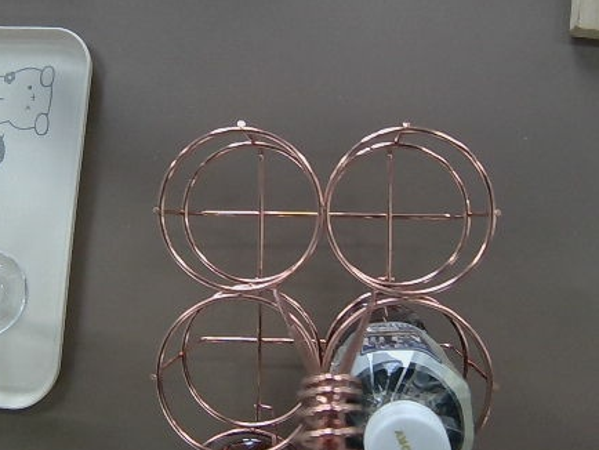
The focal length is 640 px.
How far into the scene is point (x=108, y=352), counting from the camera in meters?
0.494 m

Please estimate how far point (x=301, y=170) lies from point (x=43, y=156). Use meters.
0.213 m

Let me know the depth of point (x=17, y=251). Use meters.
0.511 m

Please tell me the depth of point (x=109, y=376) as seen from the camera. Use meters.
0.492 m

